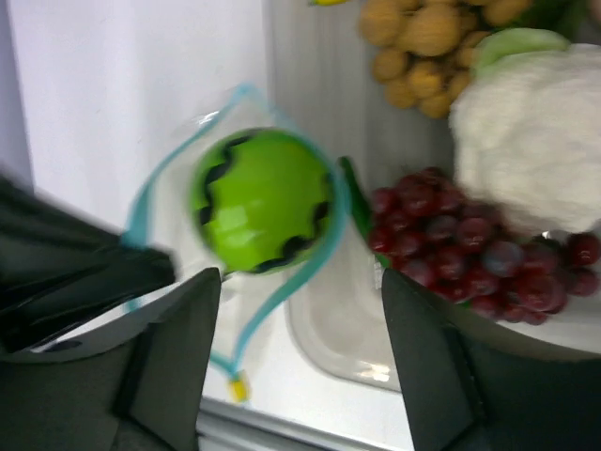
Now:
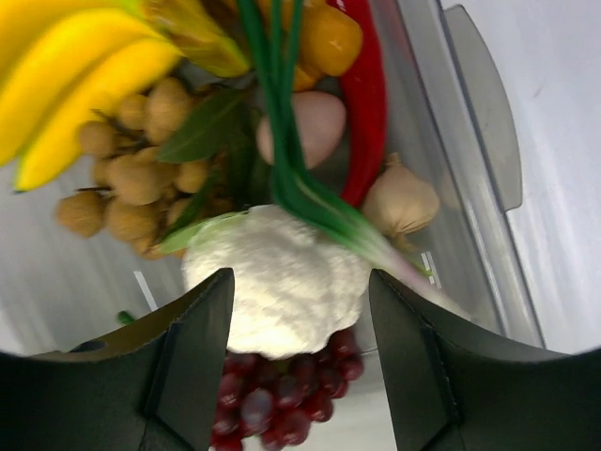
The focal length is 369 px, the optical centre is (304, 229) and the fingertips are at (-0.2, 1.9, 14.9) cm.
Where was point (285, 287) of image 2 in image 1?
out of view
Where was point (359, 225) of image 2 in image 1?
out of view
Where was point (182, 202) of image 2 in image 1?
[483, 33]
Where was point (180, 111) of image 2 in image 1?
out of view
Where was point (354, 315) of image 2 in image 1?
out of view
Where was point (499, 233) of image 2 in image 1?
out of view
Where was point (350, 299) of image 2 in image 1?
out of view
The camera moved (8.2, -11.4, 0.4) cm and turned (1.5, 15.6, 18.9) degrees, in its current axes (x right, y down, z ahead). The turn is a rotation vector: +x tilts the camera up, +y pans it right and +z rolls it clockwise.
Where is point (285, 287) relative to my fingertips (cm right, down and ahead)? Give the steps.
Match in image 1: out of view, so can't triangulate
Depth ≈ 20.1 cm
Right of the camera = (x − centre x) × depth ÷ focal length = (285 − 304) × 20.1 ÷ 369 = -1.0 cm
Down from the camera = (y − centre y) × depth ÷ focal length = (287 − 229) × 20.1 ÷ 369 = 3.2 cm
From the fingertips = (right, down, depth) − fingertips = (-1.0, 3.2, 20.1) − (-0.2, 1.9, 14.9) = (-0.8, 1.3, 5.2) cm
Would the fingertips close on that exact spot? no
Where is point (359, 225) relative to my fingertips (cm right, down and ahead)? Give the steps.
Match in image 1: out of view, so can't triangulate
Depth ≈ 20.0 cm
Right of the camera = (x − centre x) × depth ÷ focal length = (359 − 304) × 20.0 ÷ 369 = 3.0 cm
Down from the camera = (y − centre y) × depth ÷ focal length = (225 − 229) × 20.0 ÷ 369 = -0.2 cm
From the fingertips = (right, down, depth) − fingertips = (3.0, -0.2, 20.0) − (-0.2, 1.9, 14.9) = (3.2, -2.1, 5.1) cm
Would the fingertips close on that exact spot? no
